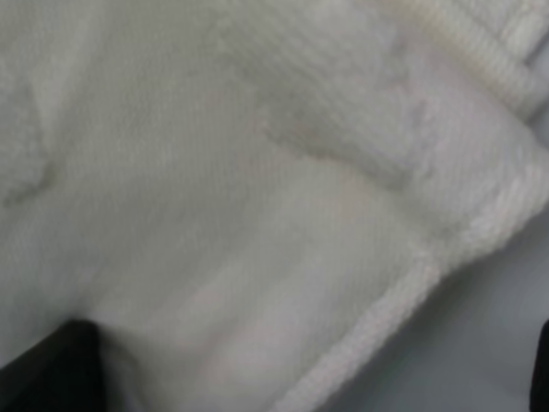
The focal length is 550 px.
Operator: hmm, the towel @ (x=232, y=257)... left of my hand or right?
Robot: left
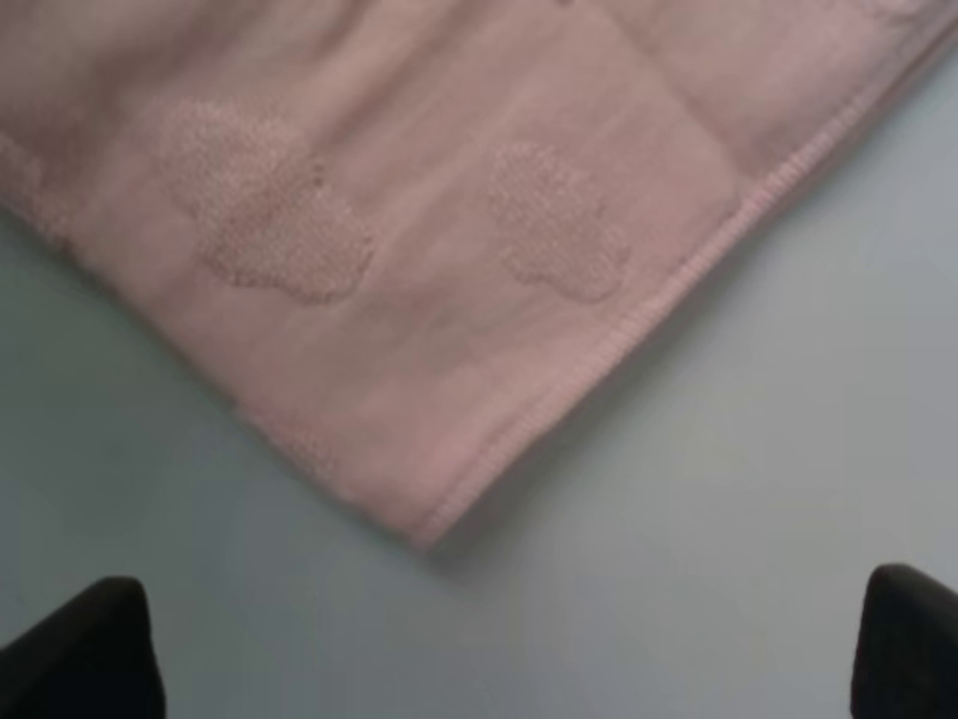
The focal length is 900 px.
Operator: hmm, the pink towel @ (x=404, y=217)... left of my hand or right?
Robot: left
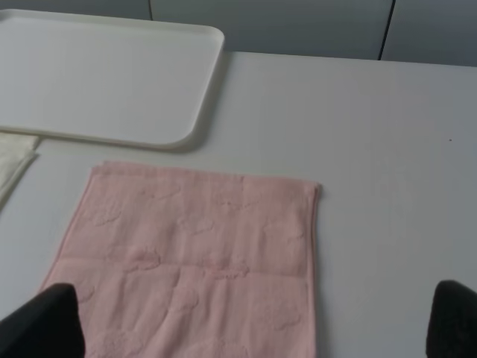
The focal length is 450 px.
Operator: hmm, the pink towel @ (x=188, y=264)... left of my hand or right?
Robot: left
